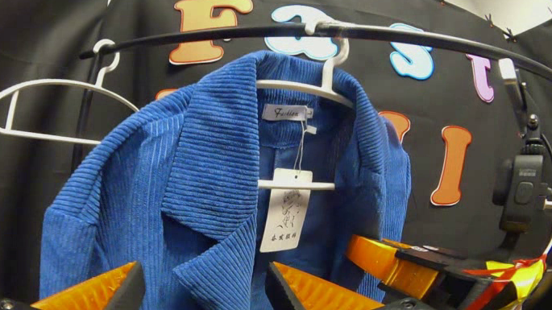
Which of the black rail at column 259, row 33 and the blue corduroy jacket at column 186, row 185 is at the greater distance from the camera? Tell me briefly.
I'd go with the black rail.
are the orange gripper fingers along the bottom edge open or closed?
they're open, with a wide gap between them.
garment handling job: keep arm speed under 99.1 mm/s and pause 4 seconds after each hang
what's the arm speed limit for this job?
99.1 mm/s
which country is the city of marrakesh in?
marrakesh is in morocco.
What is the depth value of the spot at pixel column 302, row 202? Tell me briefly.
24.0 centimetres from the camera.
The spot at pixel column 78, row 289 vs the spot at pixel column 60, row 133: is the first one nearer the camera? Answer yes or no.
yes
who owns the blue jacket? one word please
unknown
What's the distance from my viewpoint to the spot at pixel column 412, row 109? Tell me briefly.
Roughly 72.4 centimetres from the viewpoint.
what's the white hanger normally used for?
hanging up clothes
